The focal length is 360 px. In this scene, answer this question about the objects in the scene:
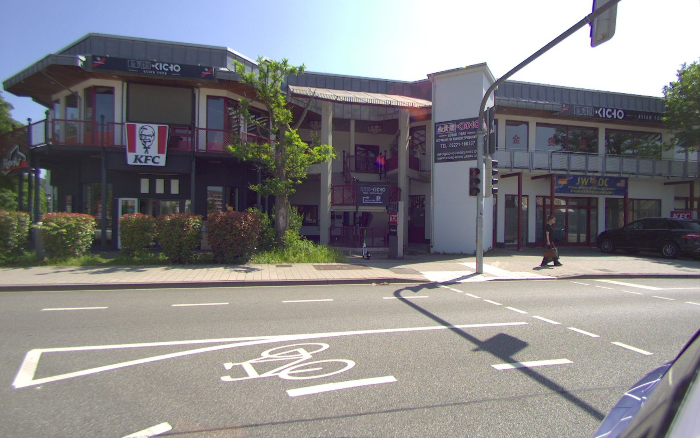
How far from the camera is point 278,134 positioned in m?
13.1

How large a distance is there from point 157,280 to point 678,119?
2600 centimetres

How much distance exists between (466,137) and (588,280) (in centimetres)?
743

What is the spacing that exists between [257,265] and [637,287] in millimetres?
9962

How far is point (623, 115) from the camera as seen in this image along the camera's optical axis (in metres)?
20.0

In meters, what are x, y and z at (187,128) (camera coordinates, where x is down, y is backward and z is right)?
(-3.34, -14.53, -6.33)

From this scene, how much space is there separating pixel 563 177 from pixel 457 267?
11095mm

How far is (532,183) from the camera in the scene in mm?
20091

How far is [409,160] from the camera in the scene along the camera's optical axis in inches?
726

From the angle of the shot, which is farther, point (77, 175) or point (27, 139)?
point (77, 175)

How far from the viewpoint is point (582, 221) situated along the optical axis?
20964 millimetres

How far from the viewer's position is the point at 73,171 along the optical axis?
16.2m

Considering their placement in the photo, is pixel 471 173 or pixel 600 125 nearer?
pixel 471 173

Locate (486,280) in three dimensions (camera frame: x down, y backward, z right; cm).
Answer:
(170, -973, 379)

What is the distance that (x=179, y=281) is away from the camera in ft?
27.3

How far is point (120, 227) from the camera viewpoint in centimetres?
1083

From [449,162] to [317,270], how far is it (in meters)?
8.67

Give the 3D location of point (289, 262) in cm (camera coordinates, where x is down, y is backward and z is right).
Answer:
(146, -1151, -177)

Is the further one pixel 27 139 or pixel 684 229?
pixel 684 229

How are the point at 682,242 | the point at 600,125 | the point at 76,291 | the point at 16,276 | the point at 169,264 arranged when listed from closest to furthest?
1. the point at 76,291
2. the point at 16,276
3. the point at 169,264
4. the point at 682,242
5. the point at 600,125

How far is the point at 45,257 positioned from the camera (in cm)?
1091

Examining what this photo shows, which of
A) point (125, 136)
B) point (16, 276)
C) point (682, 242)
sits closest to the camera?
point (16, 276)

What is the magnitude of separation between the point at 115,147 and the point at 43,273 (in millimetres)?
8304
